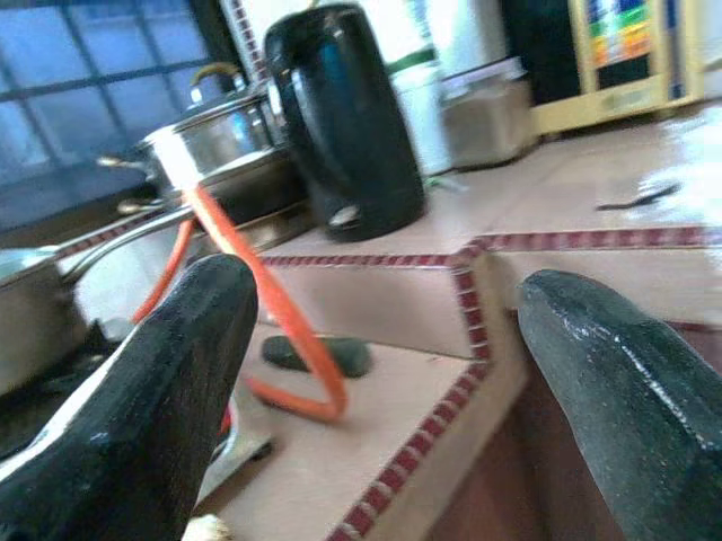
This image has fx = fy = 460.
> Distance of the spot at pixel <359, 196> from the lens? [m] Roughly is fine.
0.52 m.
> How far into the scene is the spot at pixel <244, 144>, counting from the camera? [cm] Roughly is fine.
58 cm.
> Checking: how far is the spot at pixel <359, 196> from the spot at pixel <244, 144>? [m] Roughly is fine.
0.18 m.
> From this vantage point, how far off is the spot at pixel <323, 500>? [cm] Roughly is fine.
32 cm.
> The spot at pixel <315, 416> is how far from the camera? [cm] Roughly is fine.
40 cm.
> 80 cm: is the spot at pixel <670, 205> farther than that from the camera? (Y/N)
N.
